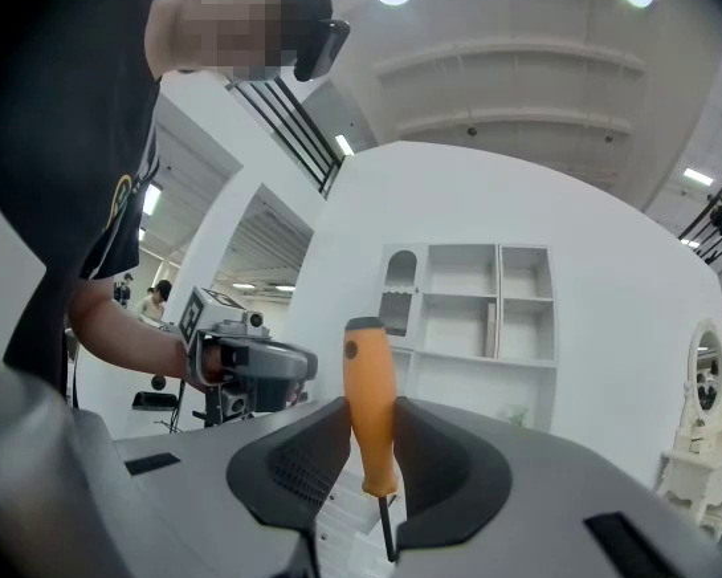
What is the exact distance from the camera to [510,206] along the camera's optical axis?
1.257 m

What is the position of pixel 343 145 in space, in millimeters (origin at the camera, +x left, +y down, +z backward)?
(448, -3321, -4124)

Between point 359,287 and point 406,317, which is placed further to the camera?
point 359,287

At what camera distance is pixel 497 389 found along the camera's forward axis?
894 mm

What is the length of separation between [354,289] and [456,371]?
0.954m

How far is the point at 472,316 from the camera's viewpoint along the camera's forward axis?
1.124m

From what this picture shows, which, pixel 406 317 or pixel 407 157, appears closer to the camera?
pixel 406 317

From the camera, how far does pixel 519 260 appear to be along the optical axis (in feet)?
3.283

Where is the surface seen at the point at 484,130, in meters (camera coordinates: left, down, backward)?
(-2.595, -3.522, -3.278)

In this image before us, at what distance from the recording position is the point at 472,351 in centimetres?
104.7

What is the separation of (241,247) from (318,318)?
2403 mm

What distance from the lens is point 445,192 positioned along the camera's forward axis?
5.146ft

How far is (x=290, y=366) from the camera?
17.4 cm

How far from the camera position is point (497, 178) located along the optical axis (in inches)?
55.08

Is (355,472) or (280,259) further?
(280,259)

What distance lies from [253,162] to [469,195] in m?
1.827

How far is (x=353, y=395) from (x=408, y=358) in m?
1.198

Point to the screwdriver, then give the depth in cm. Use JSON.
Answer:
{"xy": [368, 395], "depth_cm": 9.6}
